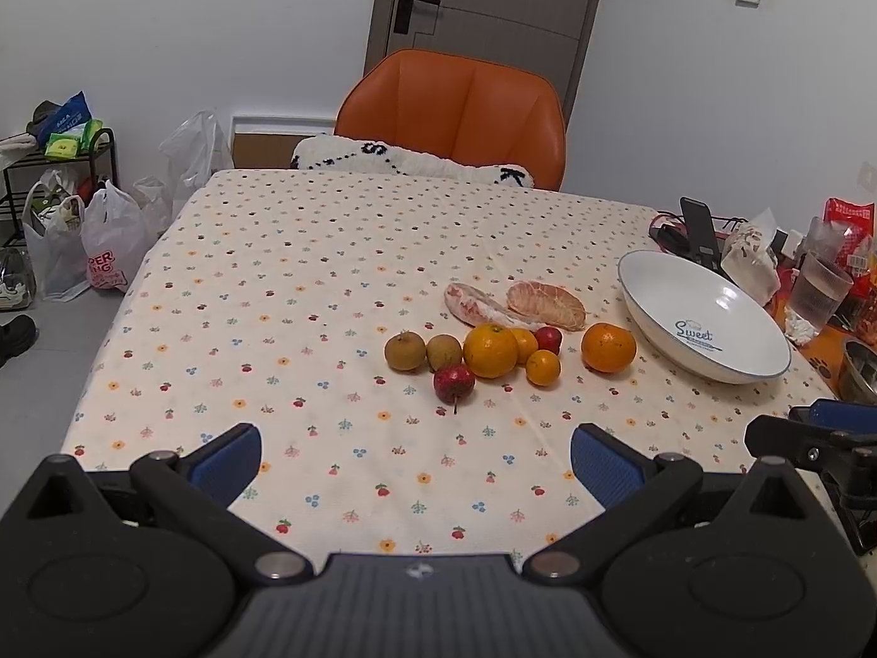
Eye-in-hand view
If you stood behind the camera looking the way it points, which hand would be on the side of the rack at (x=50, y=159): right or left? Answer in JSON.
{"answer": "left"}
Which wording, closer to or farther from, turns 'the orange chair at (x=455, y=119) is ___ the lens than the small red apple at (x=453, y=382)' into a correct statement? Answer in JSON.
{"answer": "farther from"}
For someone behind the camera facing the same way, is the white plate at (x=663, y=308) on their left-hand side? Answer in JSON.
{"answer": "no"}
